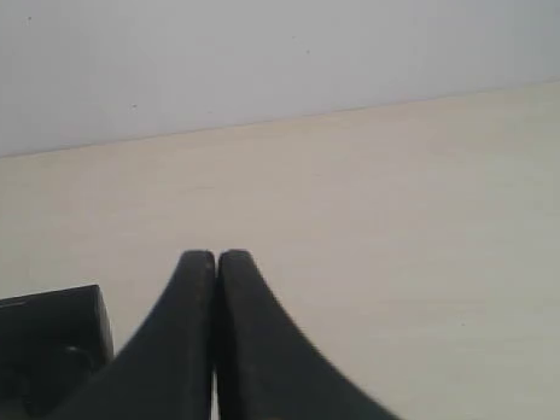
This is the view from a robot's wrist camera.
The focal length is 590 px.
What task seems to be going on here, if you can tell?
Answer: No clear task visible
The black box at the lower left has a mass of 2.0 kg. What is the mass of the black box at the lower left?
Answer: 2.0 kg
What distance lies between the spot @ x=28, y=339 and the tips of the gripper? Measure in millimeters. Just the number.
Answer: 280
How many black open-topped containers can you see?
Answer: There is one black open-topped container.
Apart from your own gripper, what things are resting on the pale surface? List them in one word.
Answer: Container
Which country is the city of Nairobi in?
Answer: Nairobi is in Kenya.
